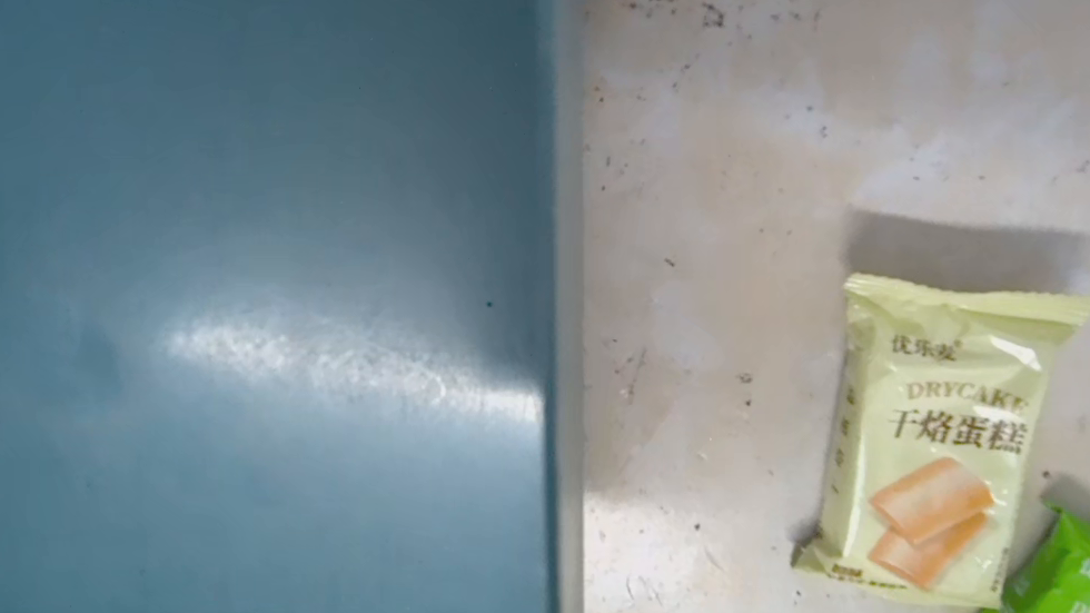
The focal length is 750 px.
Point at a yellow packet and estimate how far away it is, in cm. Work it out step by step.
Pixel: (948, 354)
Opposite edges: (913, 600), (970, 293)
Apparent size = sqrt((970 - 913)**2 + (600 - 293)**2) = 312 px
Actual size ~ 7.6 cm
Distance = focal length * actual size / apparent size = 750 * 7.6 / 312 = 18.3 cm
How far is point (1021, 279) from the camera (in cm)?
18.6
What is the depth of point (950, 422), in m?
0.182
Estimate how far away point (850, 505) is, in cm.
18.9
